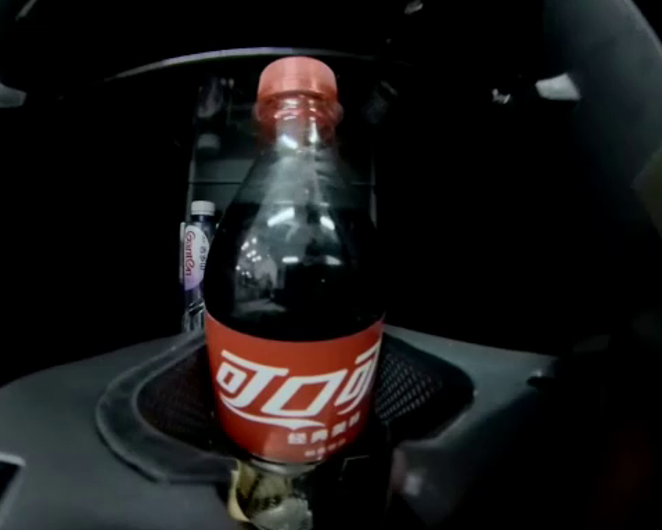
* **d(pixel 215,143, the small purple-labelled bottle at 197,255) (cm):** 17.9
* **d(pixel 212,144, pixel 369,180) (cm):** 25.1
* **d(pixel 204,112, pixel 184,219) (cm):** 17.4
* **d(pixel 186,208, pixel 220,175) (cm):** 7.2
* **pixel 369,180 depth from viewpoint (cm):** 30.7
* **depth to pixel 204,112 (cm):** 22.8
* **the small purple-labelled bottle at 197,255 range from camera (cm):** 22.0
* **estimated depth of pixel 184,219 (cm):** 24.5
